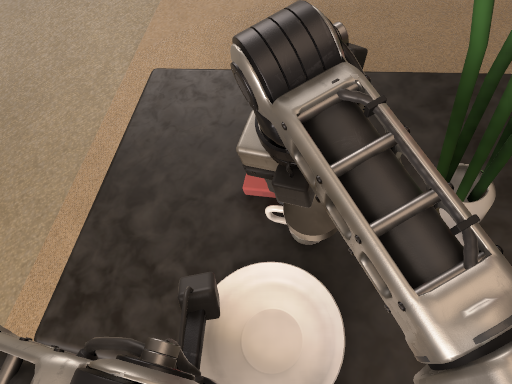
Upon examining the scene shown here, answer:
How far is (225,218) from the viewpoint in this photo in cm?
75.1

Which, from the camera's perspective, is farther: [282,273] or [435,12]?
[435,12]

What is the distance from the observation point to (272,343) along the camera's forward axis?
62.2 cm

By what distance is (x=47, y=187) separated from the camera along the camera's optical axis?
1.45 m

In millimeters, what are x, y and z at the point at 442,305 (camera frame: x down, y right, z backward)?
(53, 87, -191)

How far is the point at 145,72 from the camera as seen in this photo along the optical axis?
162.4 centimetres

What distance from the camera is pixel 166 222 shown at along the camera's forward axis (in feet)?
2.53

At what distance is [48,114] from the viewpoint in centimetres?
163.5

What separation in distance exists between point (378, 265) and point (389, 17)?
153.0 centimetres

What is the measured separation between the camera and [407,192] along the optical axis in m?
0.22

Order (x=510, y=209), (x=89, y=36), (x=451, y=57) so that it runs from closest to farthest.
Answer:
(x=510, y=209) → (x=451, y=57) → (x=89, y=36)

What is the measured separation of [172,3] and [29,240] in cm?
116.1

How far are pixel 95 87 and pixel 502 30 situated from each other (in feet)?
4.96

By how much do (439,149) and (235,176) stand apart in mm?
376

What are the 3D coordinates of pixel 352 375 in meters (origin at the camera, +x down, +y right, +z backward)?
(0.263, 0.138, -0.585)

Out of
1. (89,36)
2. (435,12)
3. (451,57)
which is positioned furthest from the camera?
(89,36)

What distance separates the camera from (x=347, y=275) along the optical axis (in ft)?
2.15

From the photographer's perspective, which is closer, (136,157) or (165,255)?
(165,255)

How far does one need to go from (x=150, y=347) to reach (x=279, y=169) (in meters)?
0.20

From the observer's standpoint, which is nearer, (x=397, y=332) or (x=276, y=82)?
(x=276, y=82)

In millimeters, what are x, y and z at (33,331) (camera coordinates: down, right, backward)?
(400, -638, -1173)

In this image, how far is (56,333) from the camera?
0.71 meters

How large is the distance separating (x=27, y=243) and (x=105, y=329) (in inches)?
32.42
